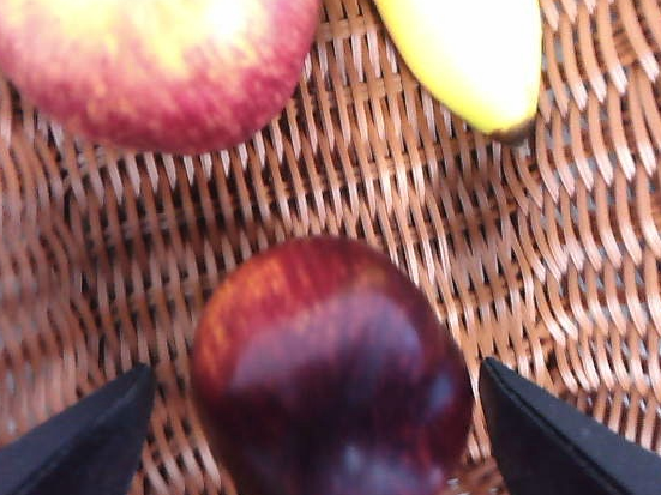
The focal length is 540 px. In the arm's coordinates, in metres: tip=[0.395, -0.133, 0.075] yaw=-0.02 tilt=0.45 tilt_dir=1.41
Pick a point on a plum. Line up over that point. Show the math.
Plum: at (326, 375)
Where the gripper would land: (323, 376)
Offset right in the image ≈ -0.001 m
Offset up in the image ≈ 0.003 m
Image right, in the arm's axes = (cos(yaw), sin(yaw)) = (cos(-0.02), sin(-0.02)) = (1.000, -0.020)
Image up, in the arm's axes = (-sin(yaw), cos(yaw)) = (0.020, 1.000)
Move = offset right · image right + offset up · image up = -0.001 · (1.000, -0.020) + 0.003 · (0.020, 1.000) = (-0.001, 0.003) m
New position = tip + move = (0.395, -0.133) + (-0.001, 0.003) = (0.394, -0.130) m
Length of the move = √((-0.001)² + 0.003²) = 0.003 m
Lined up already (within 0.02 m)? 0.003 < 0.02, so yes
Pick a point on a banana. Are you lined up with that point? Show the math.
Banana: at (454, 29)
Where the gripper would land: (323, 376)
Offset right in the image ≈ 0.031 m
Offset up in the image ≈ 0.081 m
Image right, in the arm's axes = (cos(yaw), sin(yaw)) = (cos(-0.02), sin(-0.02)) = (1.000, -0.020)
Image up, in the arm's axes = (-sin(yaw), cos(yaw)) = (0.020, 1.000)
Move = offset right · image right + offset up · image up = 0.031 · (1.000, -0.020) + 0.081 · (0.020, 1.000) = (0.033, 0.080) m
New position = tip + move = (0.395, -0.133) + (0.033, 0.080) = (0.428, -0.053) m
Length of the move = √(0.033² + 0.080²) = 0.087 m
Lined up (within 0.02 m)? 0.087 ≥ 0.02, so no
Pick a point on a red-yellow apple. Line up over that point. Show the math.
Red-yellow apple: at (142, 41)
Where the gripper would land: (323, 376)
Offset right in the image ≈ -0.033 m
Offset up in the image ≈ 0.062 m
Image right, in the arm's axes = (cos(yaw), sin(yaw)) = (cos(-0.02), sin(-0.02)) = (1.000, -0.020)
Image up, in the arm's axes = (-sin(yaw), cos(yaw)) = (0.020, 1.000)
Move = offset right · image right + offset up · image up = -0.033 · (1.000, -0.020) + 0.062 · (0.020, 1.000) = (-0.032, 0.063) m
New position = tip + move = (0.395, -0.133) + (-0.032, 0.063) = (0.363, -0.070) m
Length of the move = √((-0.032)² + 0.063²) = 0.071 m
Lined up already (within 0.02 m)? 0.071 ≥ 0.02, so no
